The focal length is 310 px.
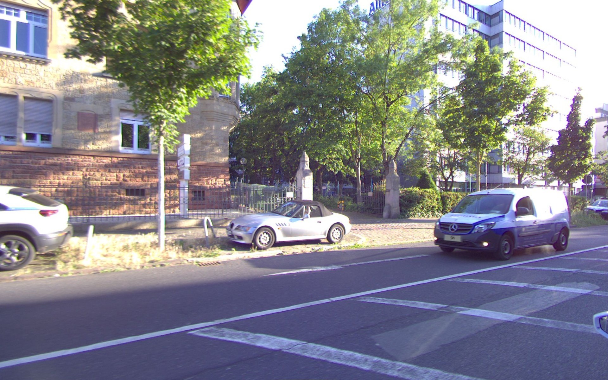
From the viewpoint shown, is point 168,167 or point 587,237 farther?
point 168,167

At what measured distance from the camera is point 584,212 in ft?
68.7

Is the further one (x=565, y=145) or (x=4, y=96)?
(x=565, y=145)

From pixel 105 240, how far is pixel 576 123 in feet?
86.2

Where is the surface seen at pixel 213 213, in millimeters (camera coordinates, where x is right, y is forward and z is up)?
(-4128, 13875, -904)

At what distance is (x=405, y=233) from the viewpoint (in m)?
12.0

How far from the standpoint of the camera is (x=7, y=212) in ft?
19.7

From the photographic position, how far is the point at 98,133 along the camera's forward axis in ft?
45.5

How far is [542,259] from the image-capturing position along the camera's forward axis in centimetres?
723

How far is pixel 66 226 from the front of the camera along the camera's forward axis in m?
6.91

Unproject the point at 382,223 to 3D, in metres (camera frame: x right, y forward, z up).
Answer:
(3.56, 14.59, -1.41)

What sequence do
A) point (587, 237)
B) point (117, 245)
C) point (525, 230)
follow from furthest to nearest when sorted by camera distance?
1. point (587, 237)
2. point (525, 230)
3. point (117, 245)

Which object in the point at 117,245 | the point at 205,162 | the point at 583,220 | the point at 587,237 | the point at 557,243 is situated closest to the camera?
the point at 117,245

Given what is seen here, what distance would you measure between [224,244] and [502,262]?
677 cm

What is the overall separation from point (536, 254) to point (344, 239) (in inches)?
201

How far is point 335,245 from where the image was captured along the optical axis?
9.54 m

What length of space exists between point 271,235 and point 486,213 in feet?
18.8

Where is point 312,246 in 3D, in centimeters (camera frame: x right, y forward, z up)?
(16, 909, -151)

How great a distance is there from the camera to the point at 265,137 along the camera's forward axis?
29081 mm

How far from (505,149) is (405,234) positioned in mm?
36589

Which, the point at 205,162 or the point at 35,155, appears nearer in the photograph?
the point at 35,155

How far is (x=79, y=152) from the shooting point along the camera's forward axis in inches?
534

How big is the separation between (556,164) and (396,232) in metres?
15.3
